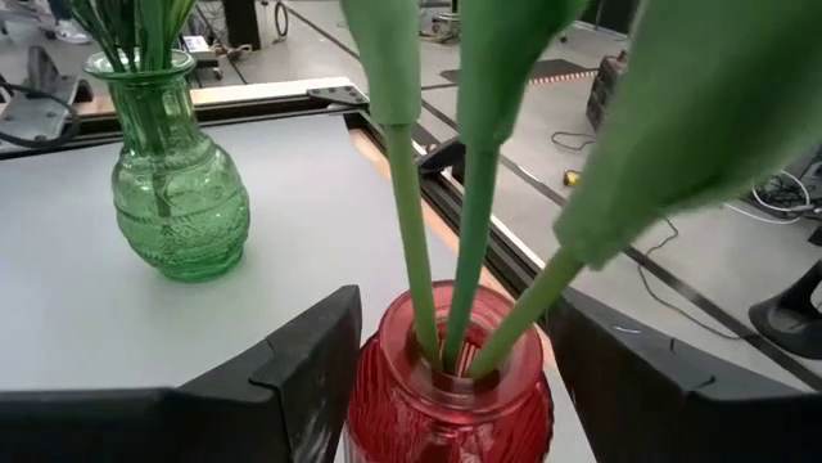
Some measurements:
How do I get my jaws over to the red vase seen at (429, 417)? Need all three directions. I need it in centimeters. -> Left by 0.8 centimetres, down by 0.8 centimetres, back by 3.1 centimetres.
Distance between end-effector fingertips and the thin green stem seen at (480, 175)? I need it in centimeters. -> About 5.7 centimetres.
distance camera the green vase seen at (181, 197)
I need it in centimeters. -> About 23.9 centimetres.
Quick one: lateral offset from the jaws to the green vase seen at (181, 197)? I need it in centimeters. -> Left by 14.6 centimetres.
